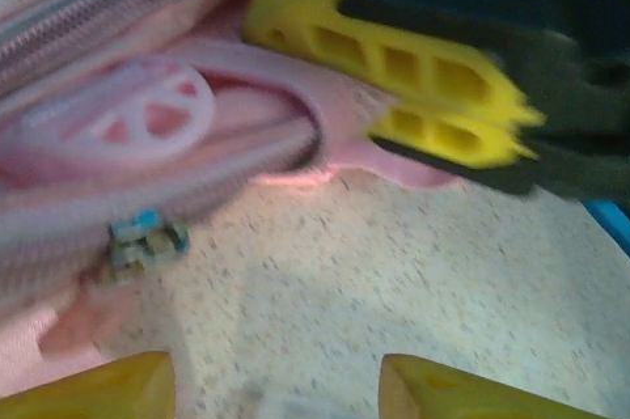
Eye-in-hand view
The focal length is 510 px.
| the rounded pink plastic buckle near (147, 113) height off gripper centerline, wrist view (centimetres; positive means up) | 4.6 |
| forward distance from fingertips along the gripper's pointing direction to the rounded pink plastic buckle near (147, 113) (centimetres) | 1.4 |
| the rounded pink plastic buckle near (147, 113) left or right of hand | left |
